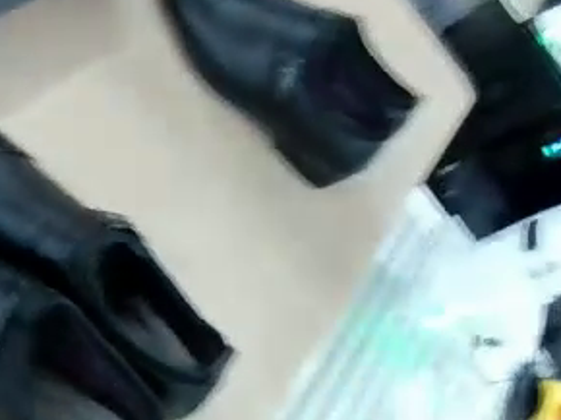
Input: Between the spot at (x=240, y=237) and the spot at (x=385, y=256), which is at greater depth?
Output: spot at (x=385, y=256)
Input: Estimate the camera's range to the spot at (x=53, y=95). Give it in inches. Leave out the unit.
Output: 20.9
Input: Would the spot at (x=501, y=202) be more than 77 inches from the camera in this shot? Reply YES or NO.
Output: YES
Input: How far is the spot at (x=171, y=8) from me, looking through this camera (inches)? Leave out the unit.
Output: 26.0
